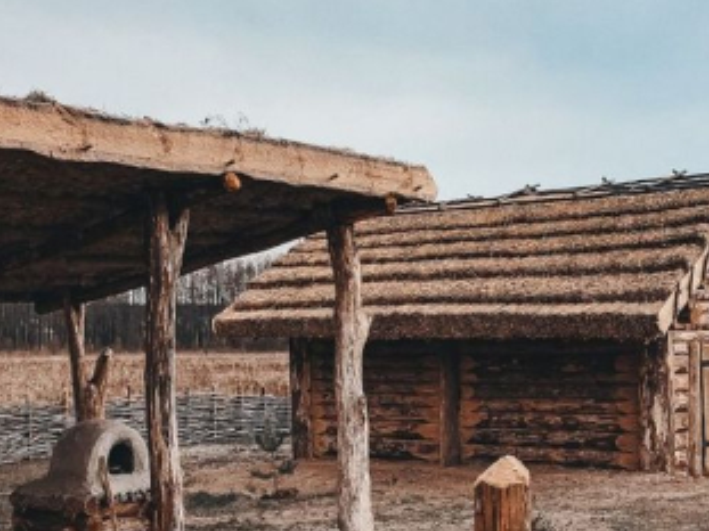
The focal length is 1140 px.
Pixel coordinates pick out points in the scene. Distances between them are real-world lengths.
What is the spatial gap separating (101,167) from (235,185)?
3.19 feet

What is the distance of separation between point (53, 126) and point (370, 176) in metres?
2.96

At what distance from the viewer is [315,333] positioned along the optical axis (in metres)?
16.1

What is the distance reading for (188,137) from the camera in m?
7.15

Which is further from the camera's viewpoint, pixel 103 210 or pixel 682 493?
pixel 682 493

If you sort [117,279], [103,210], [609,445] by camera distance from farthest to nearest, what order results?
[609,445] > [117,279] > [103,210]

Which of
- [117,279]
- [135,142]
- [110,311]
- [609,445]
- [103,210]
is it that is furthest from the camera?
[110,311]

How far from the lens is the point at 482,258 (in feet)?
52.5

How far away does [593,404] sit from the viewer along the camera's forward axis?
1475cm

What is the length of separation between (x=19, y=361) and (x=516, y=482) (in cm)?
4325

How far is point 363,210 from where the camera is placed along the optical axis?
9.24 meters

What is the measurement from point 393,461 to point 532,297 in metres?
3.44

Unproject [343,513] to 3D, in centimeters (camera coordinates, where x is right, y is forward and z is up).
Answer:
(-10, 947, -206)

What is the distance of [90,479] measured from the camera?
924 cm

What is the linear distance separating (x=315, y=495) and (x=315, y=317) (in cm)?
330

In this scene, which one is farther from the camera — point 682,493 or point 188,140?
point 682,493

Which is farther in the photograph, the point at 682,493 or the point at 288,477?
the point at 288,477

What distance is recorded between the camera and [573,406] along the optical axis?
14.9m

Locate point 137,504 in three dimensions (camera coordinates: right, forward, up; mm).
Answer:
(-1824, 9551, -2014)

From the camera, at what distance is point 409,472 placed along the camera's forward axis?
1527cm

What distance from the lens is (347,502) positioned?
9.42 meters

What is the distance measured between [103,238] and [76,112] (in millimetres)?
2703

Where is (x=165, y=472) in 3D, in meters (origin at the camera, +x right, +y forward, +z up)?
(-1.27, 7.63, -1.39)
